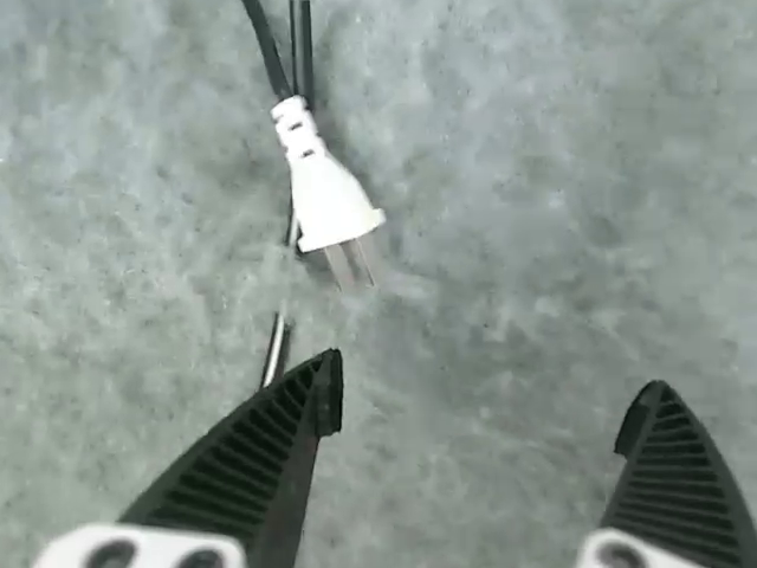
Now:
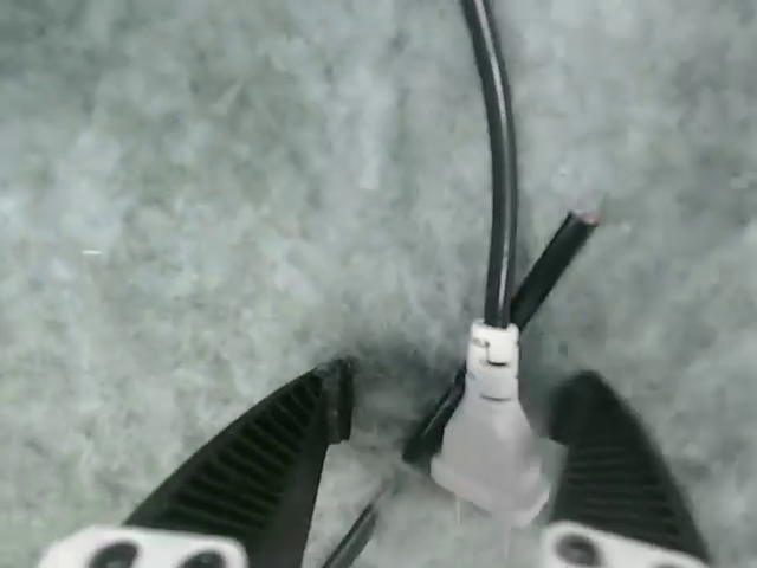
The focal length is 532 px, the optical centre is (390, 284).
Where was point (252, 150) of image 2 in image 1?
[81, 52]
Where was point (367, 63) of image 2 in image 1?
out of view
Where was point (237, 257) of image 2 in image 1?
[97, 132]
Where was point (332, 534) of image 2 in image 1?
[256, 340]
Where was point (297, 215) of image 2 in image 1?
[128, 87]
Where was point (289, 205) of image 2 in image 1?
[119, 82]
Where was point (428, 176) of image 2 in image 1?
[208, 29]
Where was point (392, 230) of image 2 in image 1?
[198, 76]
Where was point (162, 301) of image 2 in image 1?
[56, 184]
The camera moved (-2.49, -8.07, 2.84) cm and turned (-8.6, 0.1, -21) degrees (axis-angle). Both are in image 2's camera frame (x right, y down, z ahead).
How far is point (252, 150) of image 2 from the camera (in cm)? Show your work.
In image 1: (81, 52)
Lens distortion: small
Corrected for the turn = (81, 52) rotated by (8.6, -0.1, 21) degrees = (179, -159)
Disparity in y = -159 − 150 = -309 px
Pixels from centre = -159 − 284 = -443 px
Depth = (focal length × move down − pixels from centre × move ahead) ÷ disparity = (532 × (-8.07) − (-443) × 2.84) ÷ (-309) = (-4293.24 − (-1258.12)) ÷ (-309) = -3035.12 ÷ (-309) = 9.8 cm
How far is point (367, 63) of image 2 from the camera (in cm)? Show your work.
In image 1: out of view, so can't triangulate
Depth by eye ≈ 9.6 cm
